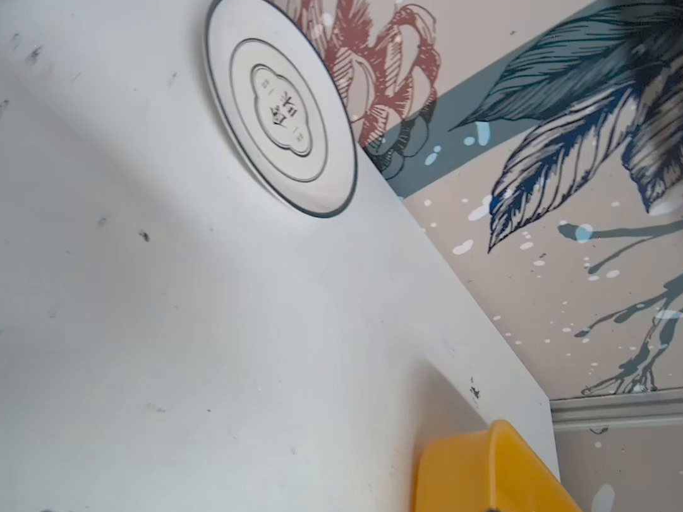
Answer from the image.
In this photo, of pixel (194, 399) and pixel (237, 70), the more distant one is pixel (237, 70).
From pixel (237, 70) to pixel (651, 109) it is 39 centimetres.
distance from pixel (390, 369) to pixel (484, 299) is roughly 33 centimetres
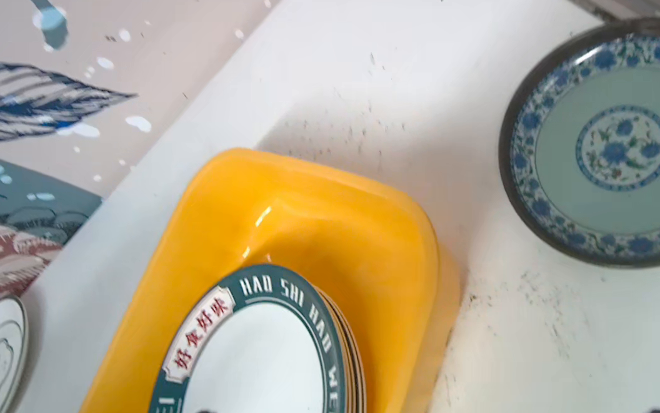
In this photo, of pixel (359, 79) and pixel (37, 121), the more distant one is pixel (37, 121).
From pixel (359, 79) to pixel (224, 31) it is 23 centimetres.
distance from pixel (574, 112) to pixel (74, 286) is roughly 60 centimetres
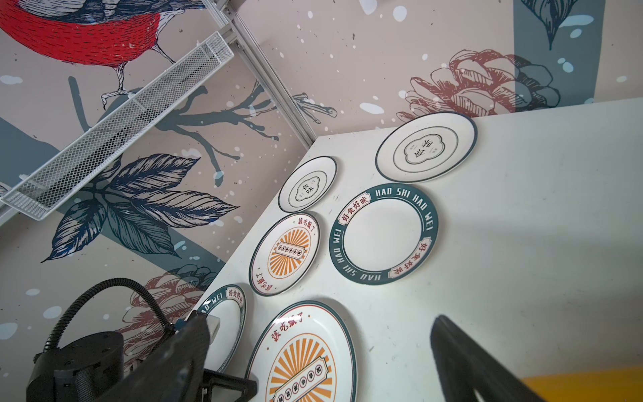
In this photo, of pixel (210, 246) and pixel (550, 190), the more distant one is pixel (210, 246).
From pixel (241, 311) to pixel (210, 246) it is 26 centimetres.
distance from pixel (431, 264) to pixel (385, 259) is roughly 6 centimetres
